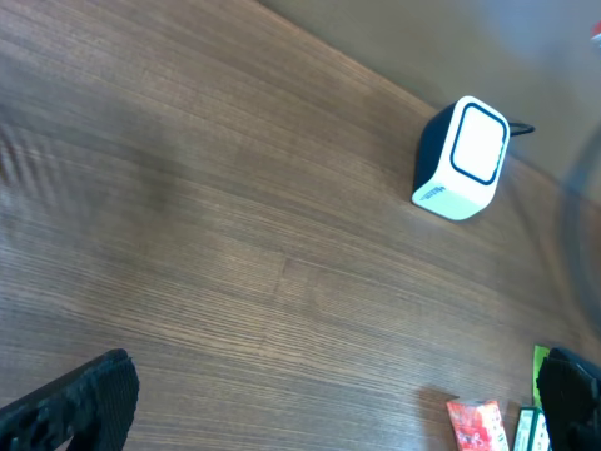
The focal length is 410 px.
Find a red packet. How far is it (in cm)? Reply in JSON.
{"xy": [477, 421], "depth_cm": 40.0}
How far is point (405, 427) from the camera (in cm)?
40.5
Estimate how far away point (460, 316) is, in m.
0.483
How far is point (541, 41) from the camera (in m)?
0.458
